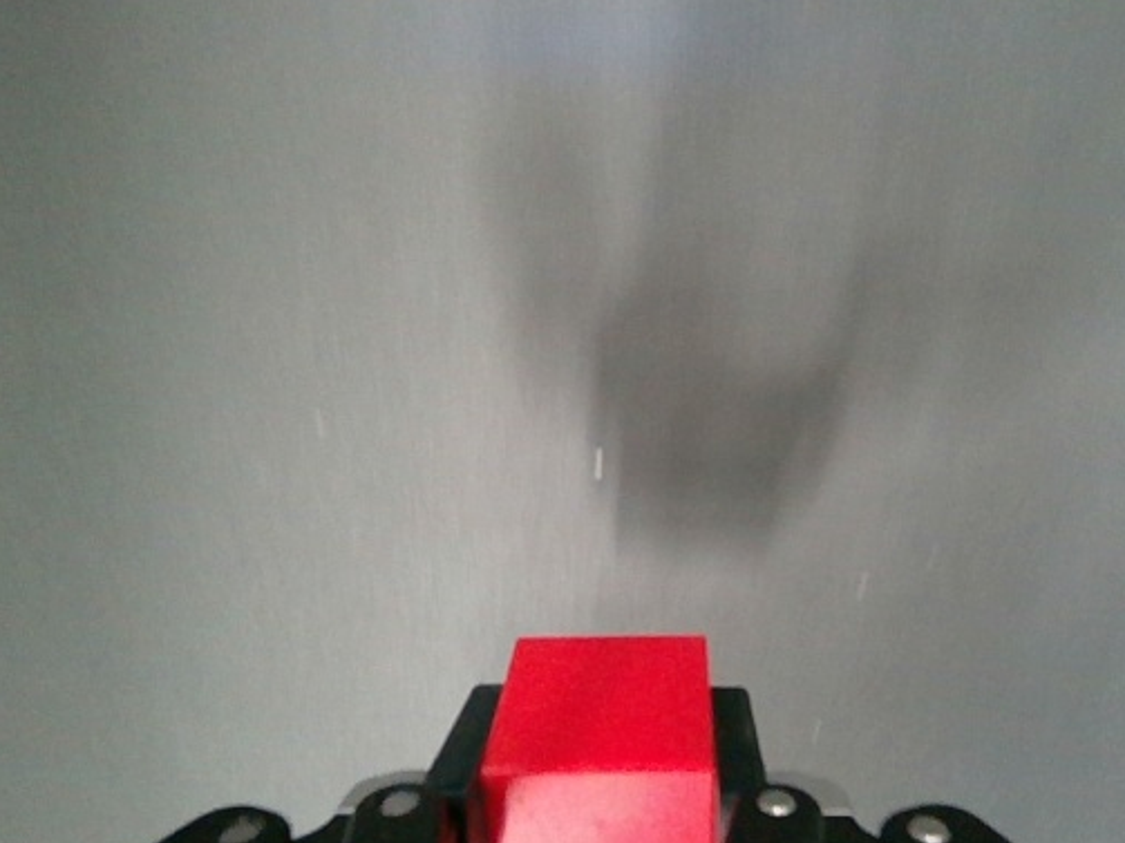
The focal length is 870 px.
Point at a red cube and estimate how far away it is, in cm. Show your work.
Pixel: (600, 763)
Edges: (484, 787), (716, 787)
Apparent size = 716 - 484 = 232 px
Physical size: about 3.3 cm
Depth = focal length * physical size / apparent size = 870 * 3.3 / 232 = 12.4 cm
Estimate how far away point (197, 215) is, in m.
0.183
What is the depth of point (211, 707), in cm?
22.8
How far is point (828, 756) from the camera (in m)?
0.228
